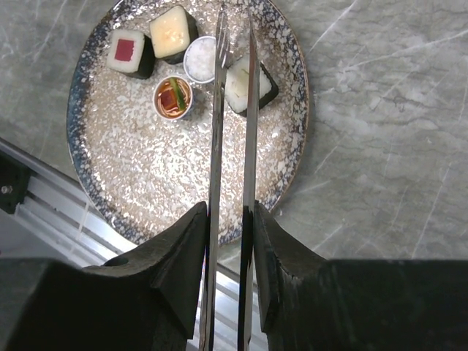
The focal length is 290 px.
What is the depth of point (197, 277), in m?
0.120
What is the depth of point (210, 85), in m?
0.280
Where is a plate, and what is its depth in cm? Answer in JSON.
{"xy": [147, 190], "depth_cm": 30.9}
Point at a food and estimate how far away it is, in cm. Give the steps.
Location: (176, 33)
Edges: (153, 49), (196, 22)
Span in the image = √((196 - 153)² + (49 - 22)²) = 51 px
Actual span ≈ 4.8 cm
Depth = focal length × actual span / span in the image = 290 × 4.8 / 51 = 27.3 cm
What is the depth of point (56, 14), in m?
0.357
